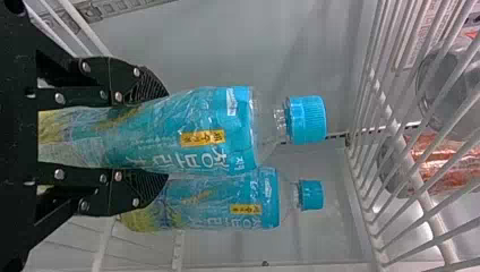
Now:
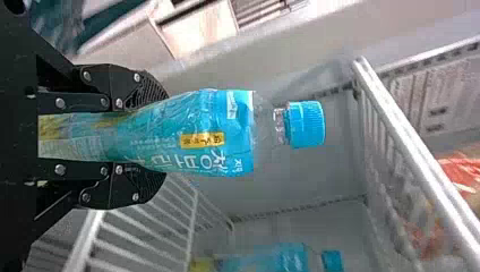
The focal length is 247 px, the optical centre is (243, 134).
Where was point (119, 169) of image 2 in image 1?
moved
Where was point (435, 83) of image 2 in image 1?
out of view
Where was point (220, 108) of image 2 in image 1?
moved
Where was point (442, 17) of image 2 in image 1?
out of view
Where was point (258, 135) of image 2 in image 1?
moved
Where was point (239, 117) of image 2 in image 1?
moved
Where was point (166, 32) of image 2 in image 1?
out of view
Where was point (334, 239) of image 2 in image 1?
hidden
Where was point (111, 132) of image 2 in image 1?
moved
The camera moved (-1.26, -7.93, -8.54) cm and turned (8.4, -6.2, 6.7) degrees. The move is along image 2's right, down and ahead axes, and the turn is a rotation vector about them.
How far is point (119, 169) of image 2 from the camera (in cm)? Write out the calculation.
Same point in image 1: it moved, so can't triangulate
Depth by eye ≈ 13.3 cm
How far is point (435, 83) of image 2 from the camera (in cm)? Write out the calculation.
Same point in image 1: out of view, so can't triangulate
Depth by eye ≈ 28.9 cm
